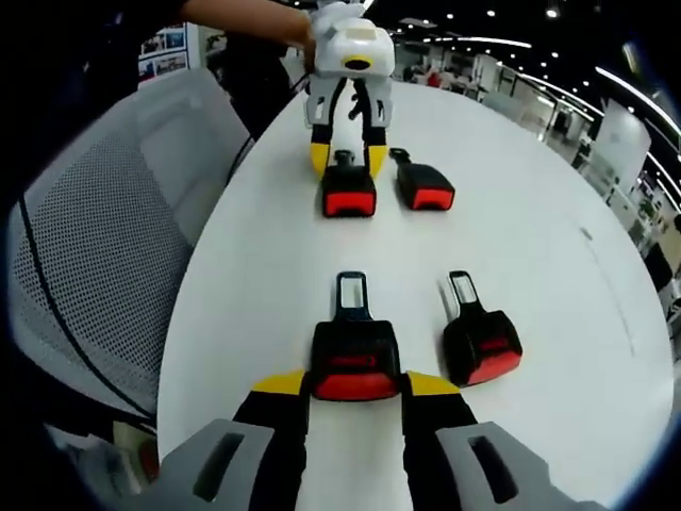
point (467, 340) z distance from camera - 4.8 in
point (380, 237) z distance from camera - 8.2 in
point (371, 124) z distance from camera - 8.4 in
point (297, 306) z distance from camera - 6.4 in
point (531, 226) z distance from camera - 9.4 in
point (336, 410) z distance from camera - 4.7 in
